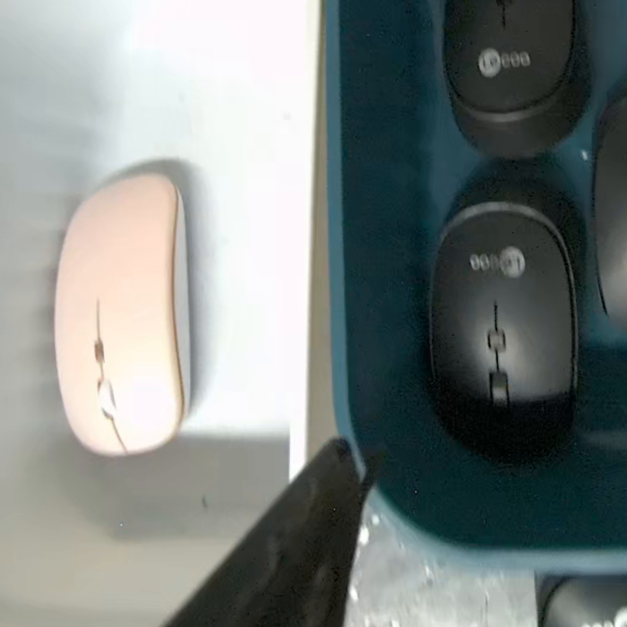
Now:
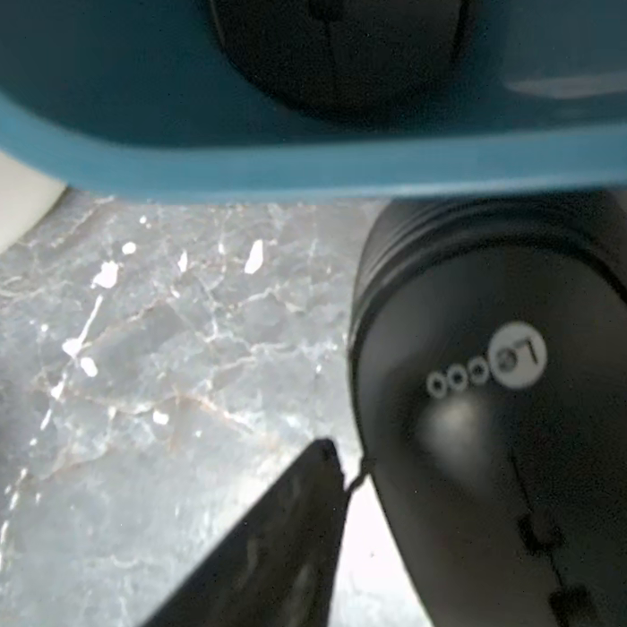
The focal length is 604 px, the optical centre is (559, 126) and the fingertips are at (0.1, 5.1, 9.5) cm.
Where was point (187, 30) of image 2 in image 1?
[430, 425]
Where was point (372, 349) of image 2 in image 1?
[553, 611]
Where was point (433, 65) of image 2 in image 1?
[556, 438]
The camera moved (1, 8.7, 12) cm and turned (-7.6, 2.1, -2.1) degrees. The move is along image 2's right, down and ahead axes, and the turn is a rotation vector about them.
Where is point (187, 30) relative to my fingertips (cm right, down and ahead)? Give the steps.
Same point in image 1: (430, 425)
Lens distortion: small, but non-square pixels can throw off triangulation
Estimated depth ≈ 11.3 cm
Right of the camera = (x - centre x) * depth / focal length = (187 - 559) * 11.3 / 604 = -7.0 cm
Down from the camera = (y - centre y) * depth / focal length = (30 - 126) * 11.3 / 604 = -1.8 cm
From the fingertips = (right, down, depth) - fingertips = (-7.0, -1.8, 11.3) - (0.1, 5.1, 9.5) = (-7.1, -6.9, 1.8) cm
Would closing now pinch that exact spot? no
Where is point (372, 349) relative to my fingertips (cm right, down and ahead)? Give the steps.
Same point in image 1: (553, 611)
Lens distortion: small, but non-square pixels can throw off triangulation
Estimated depth ≈ 9.5 cm
Right of the camera ≈ -3.0 cm
Down from the camera ≈ 3.3 cm
From the fingertips = (right, down, depth) - fingertips = (-3.0, 3.3, 9.5) - (0.1, 5.1, 9.5) = (-3.1, -1.8, 0.0) cm
Would closing now pinch that exact spot? maybe
